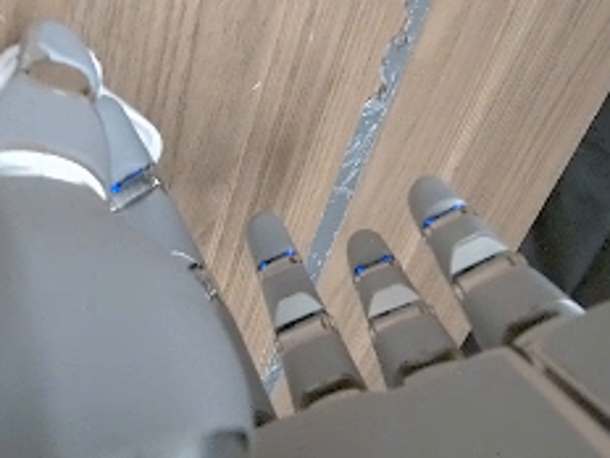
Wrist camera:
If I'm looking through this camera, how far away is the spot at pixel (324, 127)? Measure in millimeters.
~265mm
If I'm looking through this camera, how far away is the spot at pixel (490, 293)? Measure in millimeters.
~116mm
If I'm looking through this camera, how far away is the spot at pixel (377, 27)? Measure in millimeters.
~256mm
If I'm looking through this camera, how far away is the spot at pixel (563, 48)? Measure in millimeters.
~375mm
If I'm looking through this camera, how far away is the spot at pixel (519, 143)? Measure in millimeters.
~407mm
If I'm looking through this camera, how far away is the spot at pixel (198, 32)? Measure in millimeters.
~196mm
